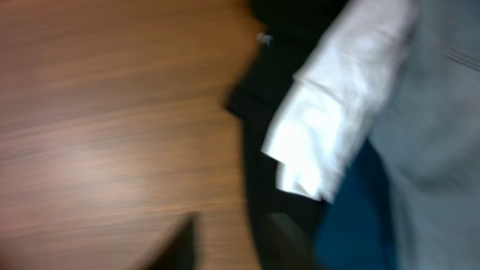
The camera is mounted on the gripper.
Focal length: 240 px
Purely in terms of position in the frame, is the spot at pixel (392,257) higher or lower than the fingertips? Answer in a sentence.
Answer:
The spot at pixel (392,257) is lower in the frame.
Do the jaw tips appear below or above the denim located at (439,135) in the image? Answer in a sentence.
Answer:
The jaw tips appear below the denim located at (439,135) in the image.
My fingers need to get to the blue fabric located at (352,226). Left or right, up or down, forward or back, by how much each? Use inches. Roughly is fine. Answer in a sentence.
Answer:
Head 5 inches right, 5 inches down and 5 inches forward.
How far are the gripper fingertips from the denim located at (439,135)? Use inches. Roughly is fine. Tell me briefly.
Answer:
roughly 11 inches
